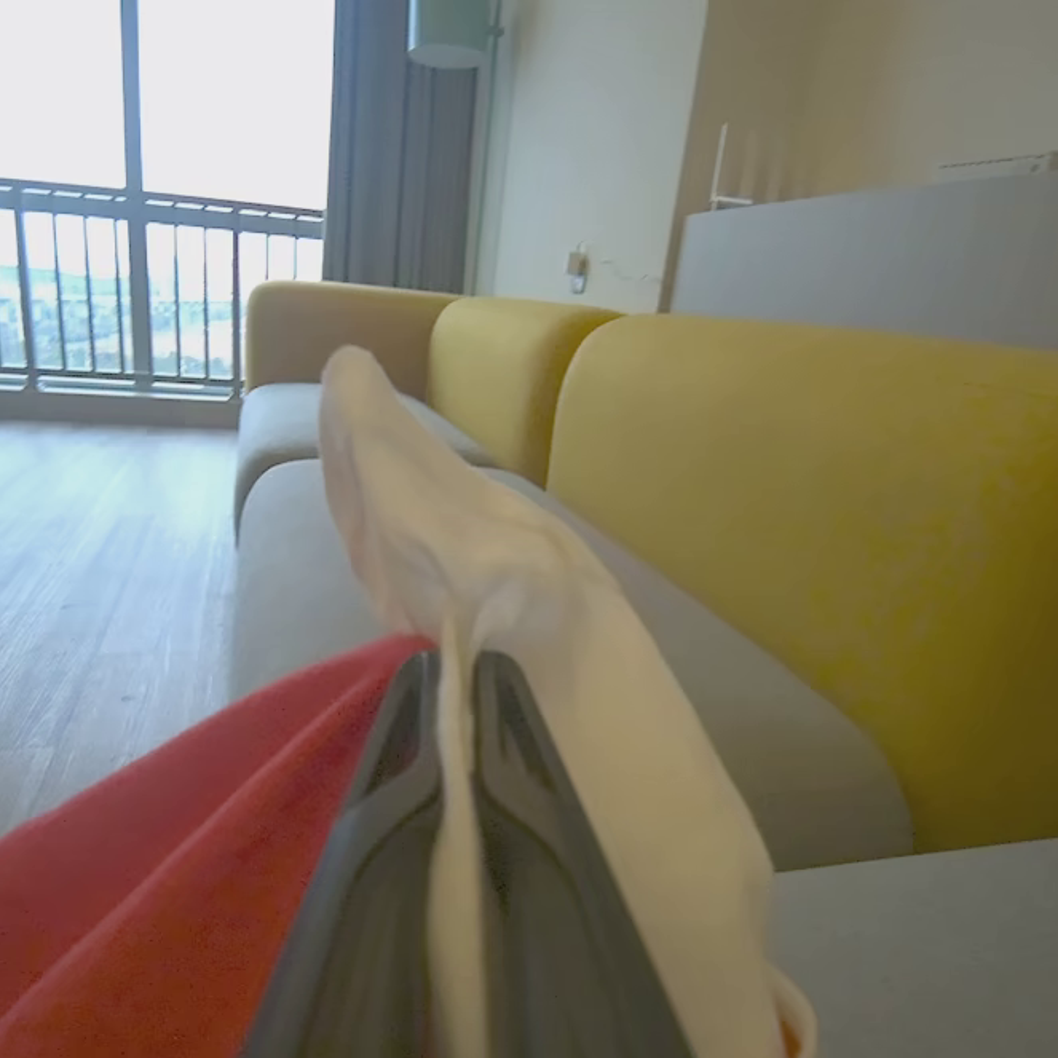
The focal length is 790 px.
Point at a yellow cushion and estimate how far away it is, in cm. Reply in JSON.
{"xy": [1009, 532], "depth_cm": 63.2}
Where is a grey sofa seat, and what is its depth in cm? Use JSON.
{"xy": [805, 763], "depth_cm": 68.2}
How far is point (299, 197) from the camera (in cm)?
350.5
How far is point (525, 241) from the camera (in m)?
2.701
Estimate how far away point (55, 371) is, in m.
3.503
